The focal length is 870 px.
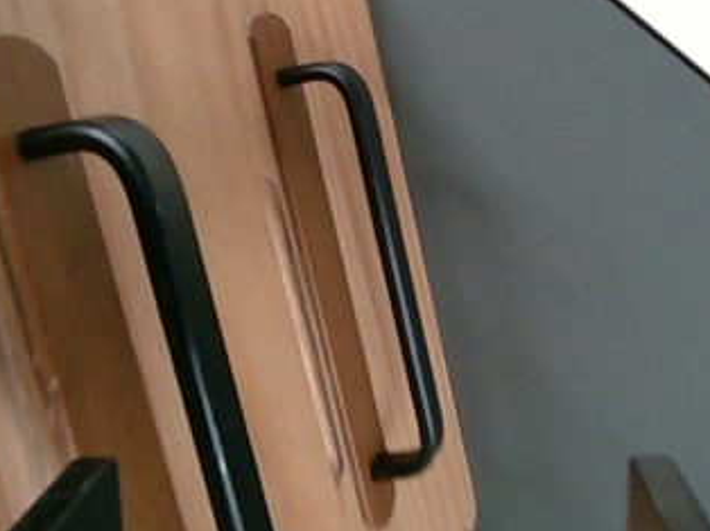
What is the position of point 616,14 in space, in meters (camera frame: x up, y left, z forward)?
(0.121, -0.126, 0.404)

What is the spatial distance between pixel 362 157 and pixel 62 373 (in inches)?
6.42

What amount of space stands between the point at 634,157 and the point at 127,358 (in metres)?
0.29

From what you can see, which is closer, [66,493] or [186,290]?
[66,493]

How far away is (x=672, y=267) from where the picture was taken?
42.9 cm

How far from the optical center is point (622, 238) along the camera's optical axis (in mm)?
434

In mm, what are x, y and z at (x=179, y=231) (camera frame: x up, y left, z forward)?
(8, 39, 199)

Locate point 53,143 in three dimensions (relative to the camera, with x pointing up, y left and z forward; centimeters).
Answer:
(2.8, 6.7, 19.7)

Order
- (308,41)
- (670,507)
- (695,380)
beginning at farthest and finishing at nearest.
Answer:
(695,380)
(308,41)
(670,507)

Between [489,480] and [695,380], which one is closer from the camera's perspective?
[695,380]

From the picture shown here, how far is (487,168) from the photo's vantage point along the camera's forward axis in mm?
449

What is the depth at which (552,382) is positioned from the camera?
471 millimetres

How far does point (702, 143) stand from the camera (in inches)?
16.01

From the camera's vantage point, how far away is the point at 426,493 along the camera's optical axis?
0.42 m

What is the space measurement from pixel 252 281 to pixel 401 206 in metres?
0.18

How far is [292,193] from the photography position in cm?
33.4

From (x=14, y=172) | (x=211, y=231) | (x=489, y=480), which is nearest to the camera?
(x=14, y=172)

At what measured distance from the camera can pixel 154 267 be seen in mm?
197

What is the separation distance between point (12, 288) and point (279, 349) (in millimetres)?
123

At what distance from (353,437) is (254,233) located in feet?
0.33

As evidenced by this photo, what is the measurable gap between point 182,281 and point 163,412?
0.166 ft

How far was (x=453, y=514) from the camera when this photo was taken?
1.509 feet

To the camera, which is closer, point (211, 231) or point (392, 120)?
point (211, 231)
